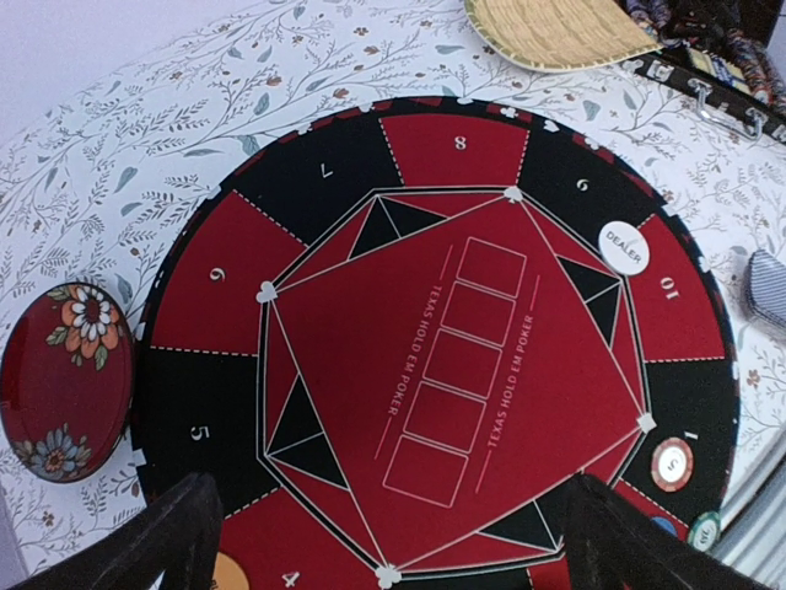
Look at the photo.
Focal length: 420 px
<question>By how much, and which way, is the small red patterned dish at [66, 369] off to the side of the gripper? Tell me briefly.</question>
<answer>From here, 25.7cm left.</answer>
<question>Report the distance the small red patterned dish lies ahead of the fingertips along the gripper's heading. Tell me briefly.</question>
<answer>Approx. 14.5cm.</answer>
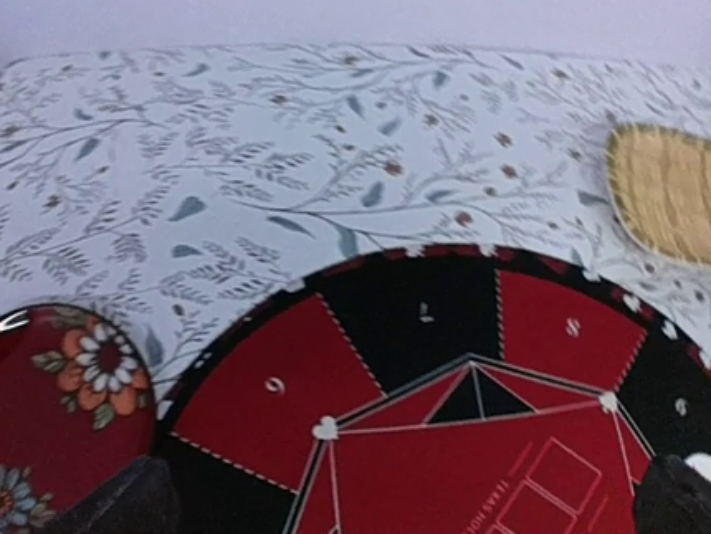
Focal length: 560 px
<question>By how much, and which way, is the small red patterned dish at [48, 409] off to the side of the gripper? Tell me briefly.</question>
<answer>From here, 23.0cm left.</answer>
<question>Report the distance the small red patterned dish lies ahead of the fingertips along the gripper's heading. Tell me briefly.</question>
<answer>Approx. 15.0cm.</answer>
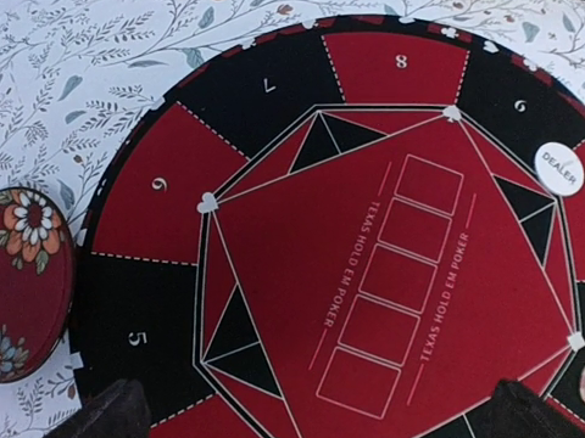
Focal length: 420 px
<question>By how much, and which way, is the small red patterned dish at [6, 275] off to the side of the gripper? Tell me briefly.</question>
<answer>From here, 25.0cm left.</answer>
<question>Report the distance the small red patterned dish lies ahead of the fingertips along the gripper's heading. Tell me briefly.</question>
<answer>Approx. 15.1cm.</answer>
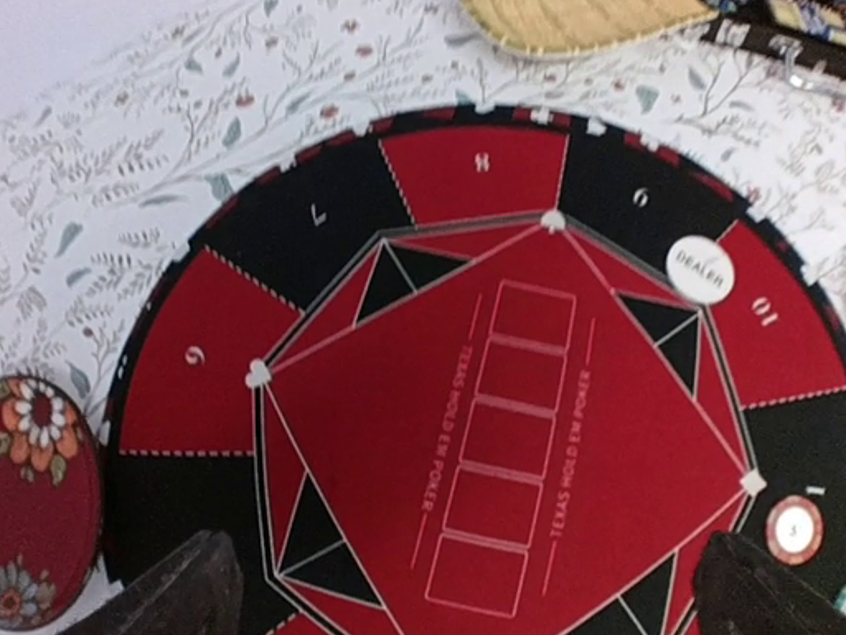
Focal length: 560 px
<question>By how much, and which way, is the small red patterned dish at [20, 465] off to the side of the gripper? Tell me briefly.</question>
<answer>From here, 27.6cm left.</answer>
<question>Report the distance the small red patterned dish lies ahead of the fingertips along the gripper's heading. Tell me briefly.</question>
<answer>Approx. 12.3cm.</answer>
